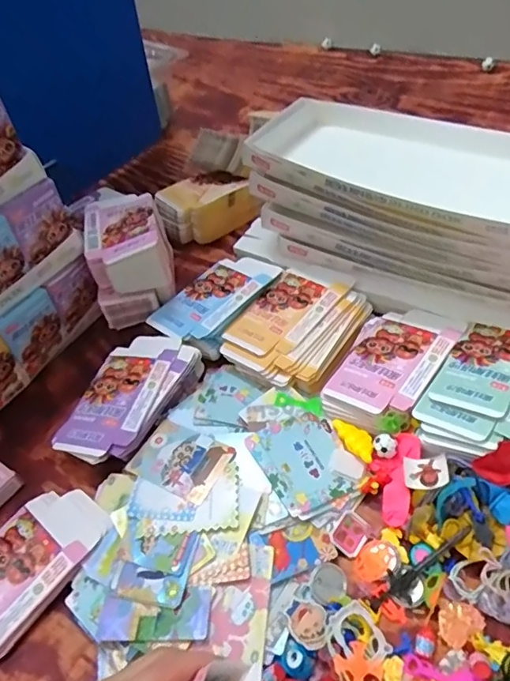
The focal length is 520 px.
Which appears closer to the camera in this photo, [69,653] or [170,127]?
[69,653]

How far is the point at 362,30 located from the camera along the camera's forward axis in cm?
130.0

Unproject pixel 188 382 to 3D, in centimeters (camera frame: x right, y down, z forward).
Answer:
(-7.1, 4.5, 55.4)

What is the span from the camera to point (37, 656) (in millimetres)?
413

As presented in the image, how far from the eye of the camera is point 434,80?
3.275 ft

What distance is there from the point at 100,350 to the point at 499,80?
2.848ft

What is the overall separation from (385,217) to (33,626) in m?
0.49

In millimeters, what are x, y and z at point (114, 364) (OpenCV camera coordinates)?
(-152, 26, 565)

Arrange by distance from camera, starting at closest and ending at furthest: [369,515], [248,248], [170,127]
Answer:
[369,515], [248,248], [170,127]

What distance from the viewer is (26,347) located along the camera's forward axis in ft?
1.85

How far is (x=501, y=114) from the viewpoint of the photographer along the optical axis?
86.5 centimetres

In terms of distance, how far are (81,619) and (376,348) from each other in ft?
1.17

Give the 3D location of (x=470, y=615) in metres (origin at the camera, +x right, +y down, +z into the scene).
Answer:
(0.161, 0.205, 0.388)

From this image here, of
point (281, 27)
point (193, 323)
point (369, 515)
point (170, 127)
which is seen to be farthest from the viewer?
point (281, 27)

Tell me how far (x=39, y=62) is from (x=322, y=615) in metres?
0.65

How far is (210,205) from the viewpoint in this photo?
0.71 metres

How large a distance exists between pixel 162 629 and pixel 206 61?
1108mm

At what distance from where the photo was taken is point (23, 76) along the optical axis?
22.90 inches

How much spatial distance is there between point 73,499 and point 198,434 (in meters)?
0.13

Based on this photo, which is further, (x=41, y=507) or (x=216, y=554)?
(x=41, y=507)

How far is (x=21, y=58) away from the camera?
55.7cm

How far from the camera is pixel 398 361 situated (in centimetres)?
51.3
